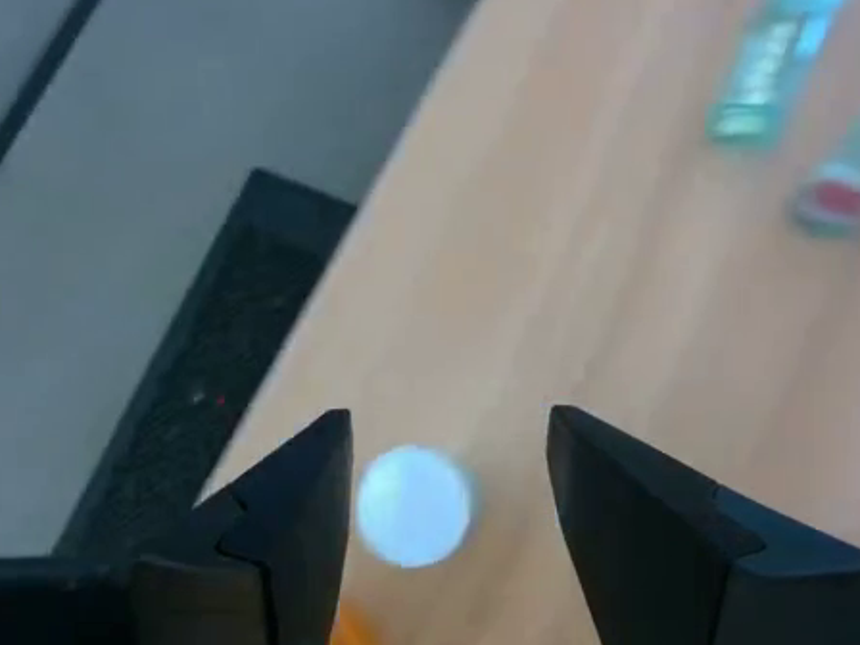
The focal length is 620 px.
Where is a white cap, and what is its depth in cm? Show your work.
Pixel: (413, 494)
Opposite edges: (399, 566), (428, 450)
Size in the image = sqrt((428 - 399)^2 + (566 - 450)^2) = 120 px
True size ≈ 2.6 cm
Depth = focal length * true size / size in the image = 620 * 2.6 / 120 = 13.4 cm
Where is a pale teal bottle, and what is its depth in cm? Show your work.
Pixel: (801, 31)
Opposite edges: (743, 39), (804, 70)
Size in the image = sqrt((804 - 743)^2 + (70 - 39)^2) = 68 px
True size ≈ 2.3 cm
Depth = focal length * true size / size in the image = 620 * 2.3 / 68 = 21.0 cm
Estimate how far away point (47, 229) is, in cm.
143.2
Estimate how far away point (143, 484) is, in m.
0.668
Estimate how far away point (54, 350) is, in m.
1.355
